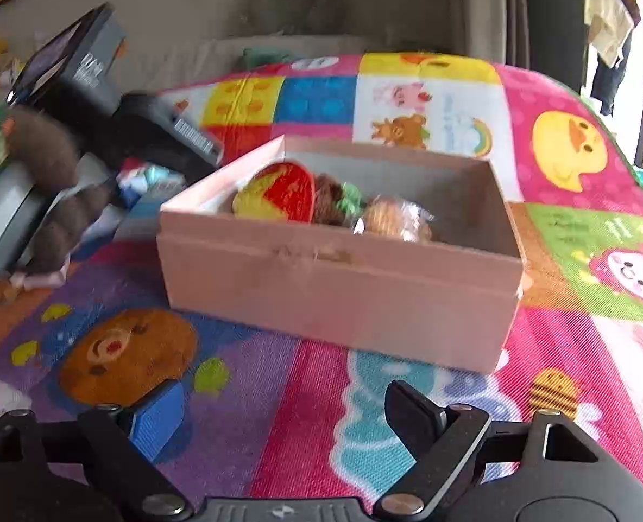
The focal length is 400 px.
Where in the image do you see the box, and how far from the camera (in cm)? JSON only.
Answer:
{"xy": [332, 287], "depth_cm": 19.9}

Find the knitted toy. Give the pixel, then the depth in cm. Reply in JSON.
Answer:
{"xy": [283, 192], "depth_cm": 26.0}

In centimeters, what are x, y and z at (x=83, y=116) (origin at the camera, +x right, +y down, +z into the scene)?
(-12.5, -8.1, 18.0)

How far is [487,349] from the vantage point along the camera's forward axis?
0.189 m

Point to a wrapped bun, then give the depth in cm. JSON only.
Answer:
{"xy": [397, 220], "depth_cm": 25.3}

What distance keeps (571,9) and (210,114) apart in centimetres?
99.7

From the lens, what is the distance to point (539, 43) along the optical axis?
0.794m

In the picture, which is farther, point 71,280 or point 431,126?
point 431,126

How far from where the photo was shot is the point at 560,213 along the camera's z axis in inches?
15.21

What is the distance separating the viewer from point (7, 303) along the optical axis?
0.243 m

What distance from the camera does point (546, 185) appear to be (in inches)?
16.78

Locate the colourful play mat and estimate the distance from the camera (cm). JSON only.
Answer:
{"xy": [603, 249], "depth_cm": 32.6}

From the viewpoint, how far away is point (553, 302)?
0.255m

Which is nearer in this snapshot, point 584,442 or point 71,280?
point 584,442

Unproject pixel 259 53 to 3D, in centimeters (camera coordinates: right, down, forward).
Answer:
(-15.9, -58.4, 102.0)

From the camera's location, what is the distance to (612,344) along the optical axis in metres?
0.214

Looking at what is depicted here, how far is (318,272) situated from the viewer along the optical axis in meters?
0.197

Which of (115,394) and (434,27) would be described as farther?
(434,27)

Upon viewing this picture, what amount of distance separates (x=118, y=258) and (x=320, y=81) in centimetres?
35.4

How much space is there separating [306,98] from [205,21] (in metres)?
1.074

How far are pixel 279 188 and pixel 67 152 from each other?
0.137 meters
